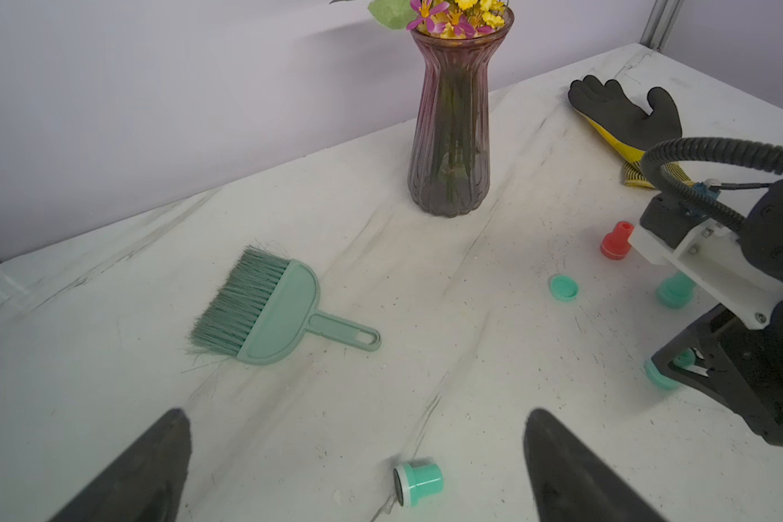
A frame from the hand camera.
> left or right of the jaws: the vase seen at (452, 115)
right
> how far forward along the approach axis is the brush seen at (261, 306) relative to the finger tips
26.9 centimeters
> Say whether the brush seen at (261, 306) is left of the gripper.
yes
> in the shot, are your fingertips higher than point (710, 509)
yes
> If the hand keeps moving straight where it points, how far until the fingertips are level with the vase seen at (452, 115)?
34.2 centimeters
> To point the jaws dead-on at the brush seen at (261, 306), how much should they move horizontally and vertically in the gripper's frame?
left 10.9 centimeters, down 18.5 centimeters
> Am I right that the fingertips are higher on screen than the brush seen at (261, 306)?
no
